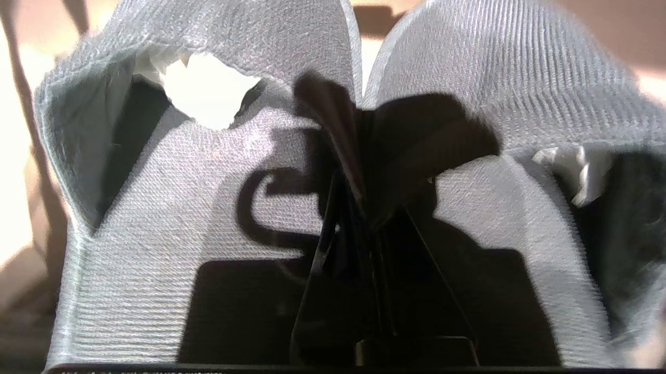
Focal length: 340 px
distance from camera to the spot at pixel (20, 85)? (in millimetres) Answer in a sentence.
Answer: The spot at pixel (20, 85) has a depth from the camera of 443 mm.
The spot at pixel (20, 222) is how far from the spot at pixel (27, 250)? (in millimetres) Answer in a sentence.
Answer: distance from the spot at pixel (27, 250) to the spot at pixel (20, 222) is roughly 50 mm
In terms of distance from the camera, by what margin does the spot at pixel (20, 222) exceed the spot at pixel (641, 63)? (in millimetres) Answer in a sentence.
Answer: The distance from the camera to the spot at pixel (20, 222) exceeds that to the spot at pixel (641, 63) by 100 mm.
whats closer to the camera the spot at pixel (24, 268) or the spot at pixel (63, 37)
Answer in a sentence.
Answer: Comparing the spot at pixel (24, 268) and the spot at pixel (63, 37), the smaller distance from the camera belongs to the spot at pixel (63, 37).
